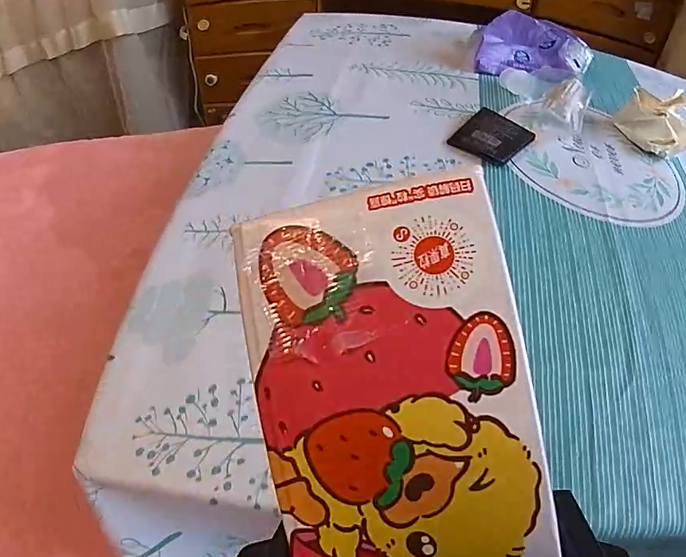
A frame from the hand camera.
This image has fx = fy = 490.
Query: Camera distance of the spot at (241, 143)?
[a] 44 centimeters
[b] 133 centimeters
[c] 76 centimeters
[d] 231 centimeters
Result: [a] 44 centimeters
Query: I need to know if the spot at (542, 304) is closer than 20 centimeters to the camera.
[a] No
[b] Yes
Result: [a] No
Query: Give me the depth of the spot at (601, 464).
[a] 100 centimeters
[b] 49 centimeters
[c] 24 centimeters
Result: [c] 24 centimeters
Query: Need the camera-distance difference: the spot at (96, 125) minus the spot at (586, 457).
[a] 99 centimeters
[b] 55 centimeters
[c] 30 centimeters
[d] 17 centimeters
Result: [a] 99 centimeters
